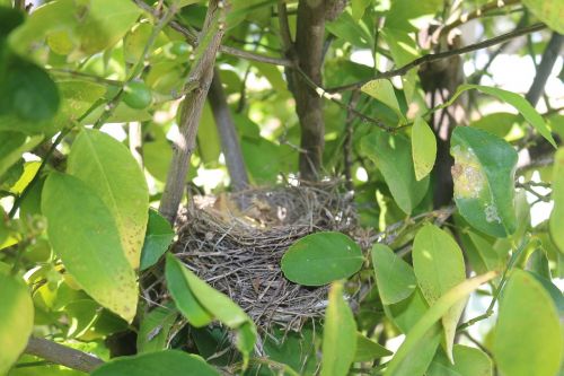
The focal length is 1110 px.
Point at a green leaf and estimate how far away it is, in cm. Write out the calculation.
Location: (89, 243)
Opposite edges: (51, 174), (131, 320)
Size in pixels = √((131 − 51)² + (320 − 174)²) = 166 px
Actual size ≈ 9.7 cm
Distance from the camera = focal length × actual size ÷ size in pixels = 1110 × 9.7 ÷ 166 = 64.9 cm
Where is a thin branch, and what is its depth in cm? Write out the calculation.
Location: (441, 55)
Opposite edges: (328, 92), (545, 26)
Size in pixels = √((545 − 328)² + (92 − 26)²) = 227 px
Actual size ≈ 16.5 cm
Distance from the camera = focal length × actual size ÷ size in pixels = 1110 × 16.5 ÷ 227 = 80.7 cm
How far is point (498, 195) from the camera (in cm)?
74.4
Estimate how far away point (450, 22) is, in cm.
97.1
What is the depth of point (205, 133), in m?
1.055
